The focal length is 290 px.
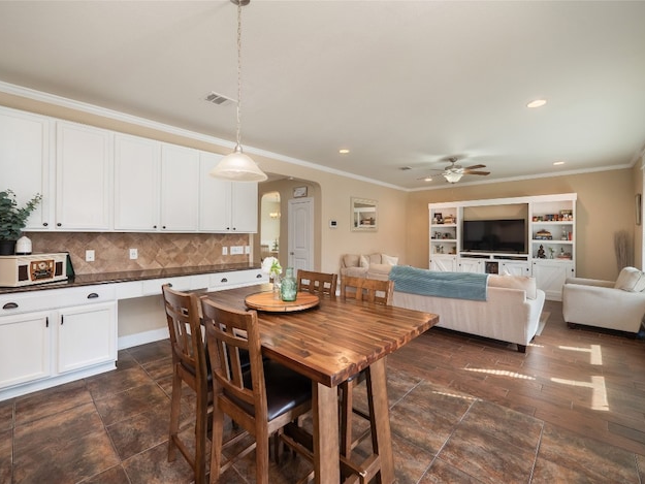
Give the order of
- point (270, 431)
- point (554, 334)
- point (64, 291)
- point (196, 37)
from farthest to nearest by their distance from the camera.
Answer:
1. point (554, 334)
2. point (64, 291)
3. point (196, 37)
4. point (270, 431)

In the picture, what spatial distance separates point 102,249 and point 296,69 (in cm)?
278

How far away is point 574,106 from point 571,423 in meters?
3.01

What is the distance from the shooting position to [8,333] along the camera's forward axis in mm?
2242

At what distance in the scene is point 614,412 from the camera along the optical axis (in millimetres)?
2212

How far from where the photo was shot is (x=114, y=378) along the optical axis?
269 centimetres

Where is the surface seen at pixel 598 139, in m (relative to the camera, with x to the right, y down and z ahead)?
(3.85, -1.43, 4.12)

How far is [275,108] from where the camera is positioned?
123 inches

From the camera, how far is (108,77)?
2509 mm

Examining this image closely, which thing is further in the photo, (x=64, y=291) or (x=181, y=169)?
(x=181, y=169)

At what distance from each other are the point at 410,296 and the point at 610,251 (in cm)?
468

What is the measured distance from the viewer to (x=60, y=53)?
2184mm

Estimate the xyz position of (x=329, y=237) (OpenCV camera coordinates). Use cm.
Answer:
(14, -8, 584)

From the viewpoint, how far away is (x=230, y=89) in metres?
2.71

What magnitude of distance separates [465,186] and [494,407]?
6289mm

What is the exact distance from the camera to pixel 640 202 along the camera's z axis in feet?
15.5

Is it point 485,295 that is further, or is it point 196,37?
point 485,295

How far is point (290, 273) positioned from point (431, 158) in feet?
13.5

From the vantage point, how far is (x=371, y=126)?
365 centimetres

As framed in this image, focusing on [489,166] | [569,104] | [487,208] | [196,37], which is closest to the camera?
[196,37]

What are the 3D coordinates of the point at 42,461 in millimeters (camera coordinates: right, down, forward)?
(-1650, 1296, 1717)

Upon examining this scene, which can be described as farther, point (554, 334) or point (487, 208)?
point (487, 208)

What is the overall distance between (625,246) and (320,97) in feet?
20.8
